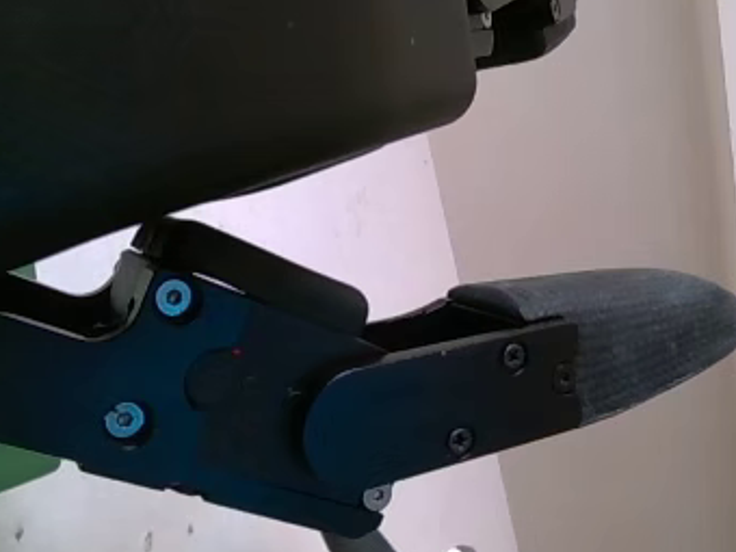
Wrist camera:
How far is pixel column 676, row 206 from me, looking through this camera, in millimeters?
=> 502 mm from the camera.
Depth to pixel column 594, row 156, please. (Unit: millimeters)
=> Roughly 505 mm from the viewpoint.
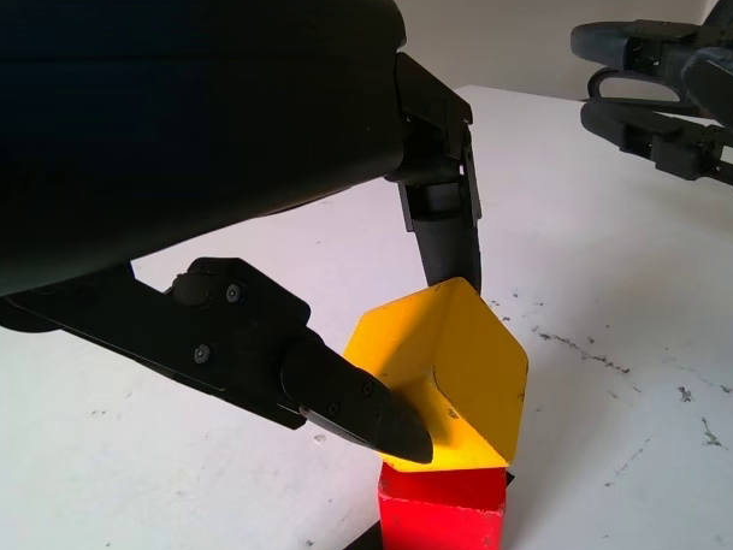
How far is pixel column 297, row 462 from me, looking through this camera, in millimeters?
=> 264 mm from the camera.
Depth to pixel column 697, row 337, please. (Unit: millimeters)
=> Roughly 330 mm from the viewpoint.
